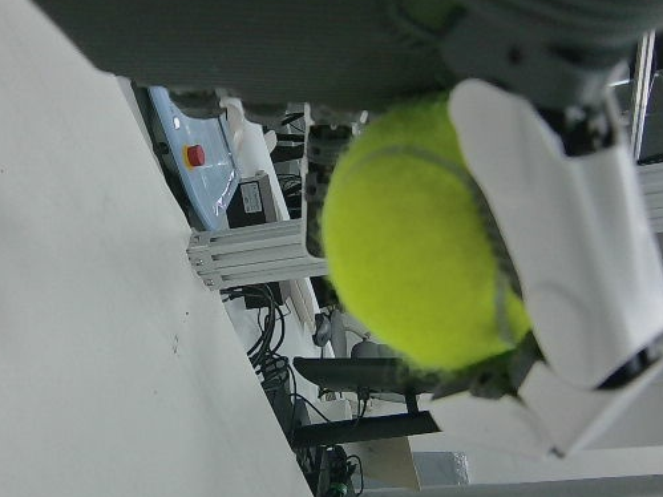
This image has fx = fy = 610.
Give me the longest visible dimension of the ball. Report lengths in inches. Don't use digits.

two inches

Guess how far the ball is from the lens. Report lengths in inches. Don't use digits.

four inches

